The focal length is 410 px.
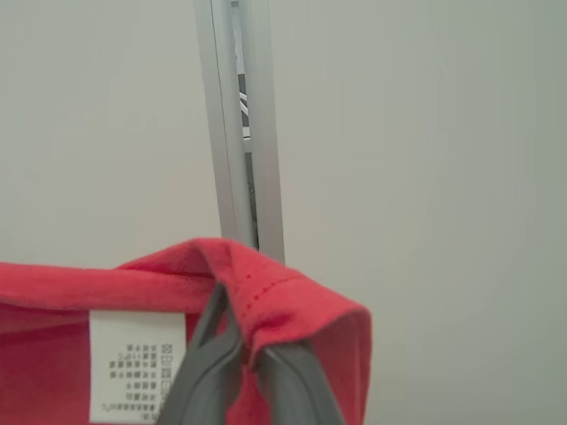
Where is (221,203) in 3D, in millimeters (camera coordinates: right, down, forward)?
(-73, -11, 476)

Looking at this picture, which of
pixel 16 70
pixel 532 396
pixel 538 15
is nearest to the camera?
pixel 538 15

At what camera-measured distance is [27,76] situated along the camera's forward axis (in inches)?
19.60

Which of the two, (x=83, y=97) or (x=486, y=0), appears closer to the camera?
(x=486, y=0)

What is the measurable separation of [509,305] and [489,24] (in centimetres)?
26.1

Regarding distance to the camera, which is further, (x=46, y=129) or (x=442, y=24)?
(x=46, y=129)

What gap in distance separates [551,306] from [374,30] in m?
0.313

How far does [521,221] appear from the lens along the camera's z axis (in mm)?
404

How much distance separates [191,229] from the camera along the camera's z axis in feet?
1.608

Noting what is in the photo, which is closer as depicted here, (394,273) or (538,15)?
(538,15)

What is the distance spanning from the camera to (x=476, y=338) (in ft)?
1.431

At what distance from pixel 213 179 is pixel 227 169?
2.1 centimetres

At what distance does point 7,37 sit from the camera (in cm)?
49.2

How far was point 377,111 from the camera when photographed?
16.43 inches

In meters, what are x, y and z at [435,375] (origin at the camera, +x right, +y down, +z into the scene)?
(0.167, 0.180, 0.456)

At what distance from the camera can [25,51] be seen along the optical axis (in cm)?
49.1

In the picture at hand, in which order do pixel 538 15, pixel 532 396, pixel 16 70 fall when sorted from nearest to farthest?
1. pixel 538 15
2. pixel 532 396
3. pixel 16 70

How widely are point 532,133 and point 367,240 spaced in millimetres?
174

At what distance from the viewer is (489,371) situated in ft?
1.440

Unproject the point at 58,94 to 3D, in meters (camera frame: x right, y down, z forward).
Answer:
(-0.276, -0.146, 0.493)

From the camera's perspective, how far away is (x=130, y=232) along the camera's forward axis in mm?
512

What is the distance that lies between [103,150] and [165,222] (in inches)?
4.61

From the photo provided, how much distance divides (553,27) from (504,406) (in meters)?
0.367
